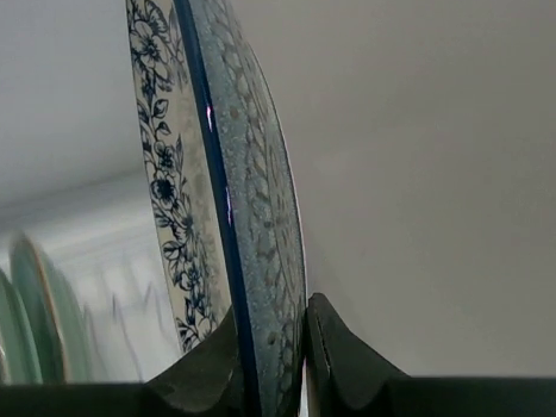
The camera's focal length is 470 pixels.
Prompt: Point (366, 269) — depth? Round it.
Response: around 41 centimeters

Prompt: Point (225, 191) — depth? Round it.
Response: around 8 centimeters

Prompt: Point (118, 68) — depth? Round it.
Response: around 49 centimeters

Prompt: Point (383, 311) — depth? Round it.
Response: around 40 centimeters

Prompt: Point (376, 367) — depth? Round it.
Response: around 8 centimeters

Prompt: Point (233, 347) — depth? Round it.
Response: around 10 centimeters

